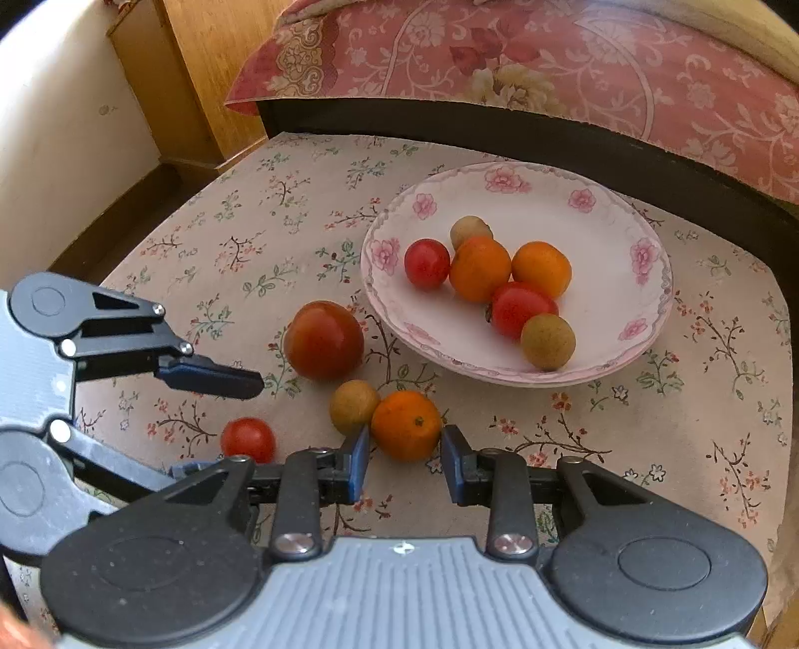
From the camera's point of view, is the orange at (405,425) or the pink floral quilt at (549,66) farther away?
Options: the orange | the pink floral quilt
the pink floral quilt
If you measured from the camera, would the big red-orange tomato at (324,339) or the white plate at (575,219) be closer?
Options: the white plate | the big red-orange tomato
the big red-orange tomato
Report the depth value at the wooden cabinet at (200,74).
Options: 1043 millimetres | 548 millimetres
548 millimetres
How far away does the small yellow-brown fruit at (354,406) sit from the point where this was shot?
Options: 64 millimetres | 106 millimetres | 174 millimetres | 286 millimetres
174 millimetres
